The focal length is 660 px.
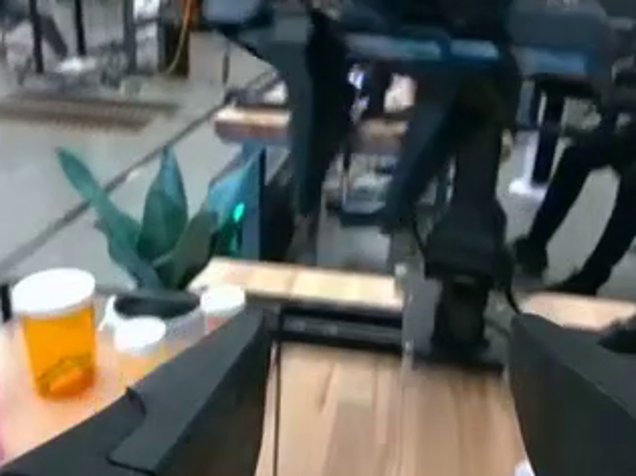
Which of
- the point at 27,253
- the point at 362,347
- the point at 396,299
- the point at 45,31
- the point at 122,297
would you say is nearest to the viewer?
the point at 122,297

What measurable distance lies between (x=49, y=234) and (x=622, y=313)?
2779 millimetres

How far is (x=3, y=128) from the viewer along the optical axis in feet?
15.213

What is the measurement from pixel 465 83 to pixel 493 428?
429 millimetres

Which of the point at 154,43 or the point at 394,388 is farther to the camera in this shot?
the point at 154,43

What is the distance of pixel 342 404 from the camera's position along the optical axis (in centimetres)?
65.1

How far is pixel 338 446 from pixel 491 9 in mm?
433

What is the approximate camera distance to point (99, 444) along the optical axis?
63mm

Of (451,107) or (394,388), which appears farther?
(394,388)

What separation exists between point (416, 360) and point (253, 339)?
2.120 feet

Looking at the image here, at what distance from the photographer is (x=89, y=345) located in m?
0.409

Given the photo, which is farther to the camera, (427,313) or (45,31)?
(45,31)

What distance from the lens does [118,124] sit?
483.8 centimetres

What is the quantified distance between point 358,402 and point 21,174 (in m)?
3.631

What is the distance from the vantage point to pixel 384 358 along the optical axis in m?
0.730

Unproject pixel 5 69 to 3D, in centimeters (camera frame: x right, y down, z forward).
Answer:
(-270.6, -146.0, 571.2)

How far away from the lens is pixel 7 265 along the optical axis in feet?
9.097

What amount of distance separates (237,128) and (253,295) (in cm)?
105.4

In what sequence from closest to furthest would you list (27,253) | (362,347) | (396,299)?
(362,347), (396,299), (27,253)

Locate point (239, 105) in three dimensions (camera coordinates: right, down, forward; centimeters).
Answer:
(-23.2, -39.2, 194.6)

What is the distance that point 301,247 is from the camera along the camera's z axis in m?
2.684

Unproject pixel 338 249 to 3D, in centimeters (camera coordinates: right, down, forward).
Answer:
(8.7, 4.6, 277.7)

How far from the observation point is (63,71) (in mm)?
5524
